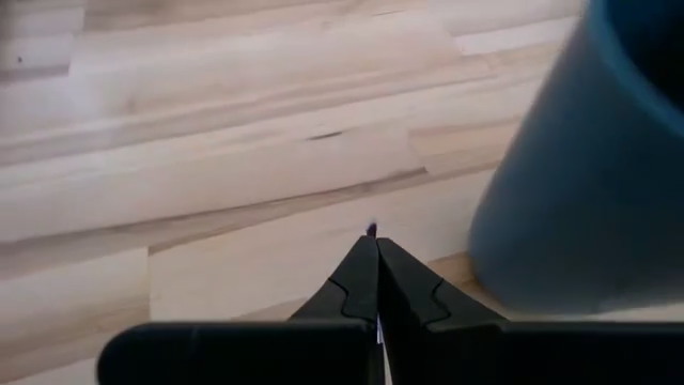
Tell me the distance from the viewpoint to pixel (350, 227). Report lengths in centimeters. Somewhere near 18.0 cm.
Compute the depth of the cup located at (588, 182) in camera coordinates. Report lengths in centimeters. About 8.2 cm.
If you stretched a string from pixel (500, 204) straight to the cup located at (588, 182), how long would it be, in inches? Around 1.9 in, point to point.
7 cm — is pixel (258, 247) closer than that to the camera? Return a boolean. false
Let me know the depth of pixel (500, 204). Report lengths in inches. Looks like 5.1 in.
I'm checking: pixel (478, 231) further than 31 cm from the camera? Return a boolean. false
